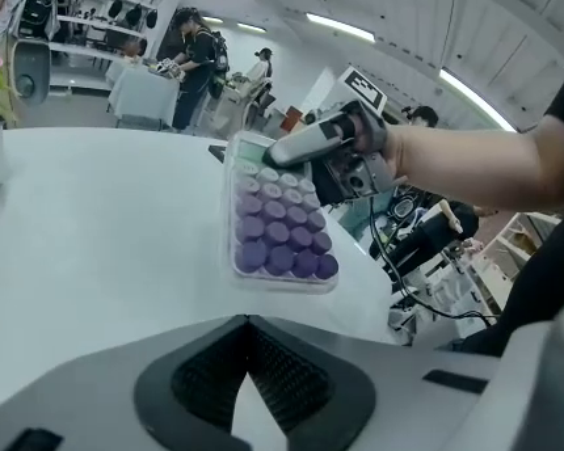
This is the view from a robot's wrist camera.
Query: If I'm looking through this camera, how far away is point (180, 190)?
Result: Depth: 28.2cm.
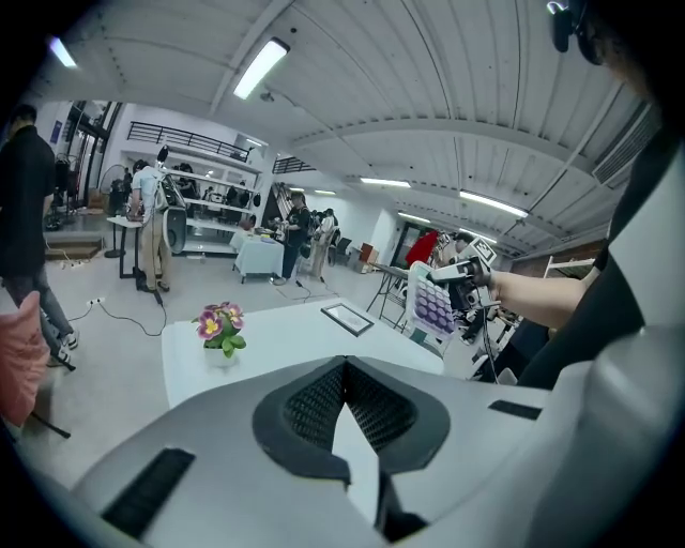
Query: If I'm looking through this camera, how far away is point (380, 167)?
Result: Depth: 343.3cm.
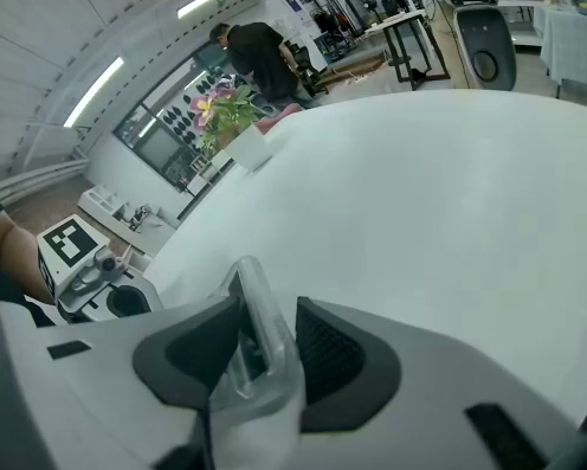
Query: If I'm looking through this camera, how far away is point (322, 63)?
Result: Depth: 328.9cm.
